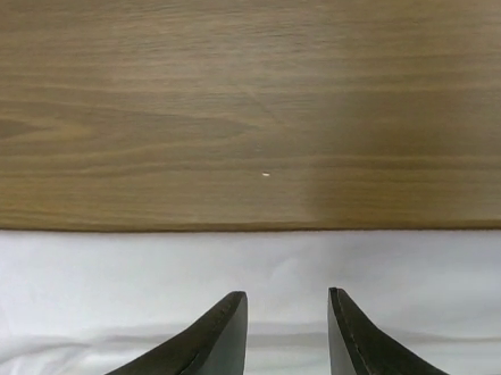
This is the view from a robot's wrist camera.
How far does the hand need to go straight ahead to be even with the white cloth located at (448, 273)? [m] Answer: 0.025 meters.
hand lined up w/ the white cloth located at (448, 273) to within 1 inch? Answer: No.
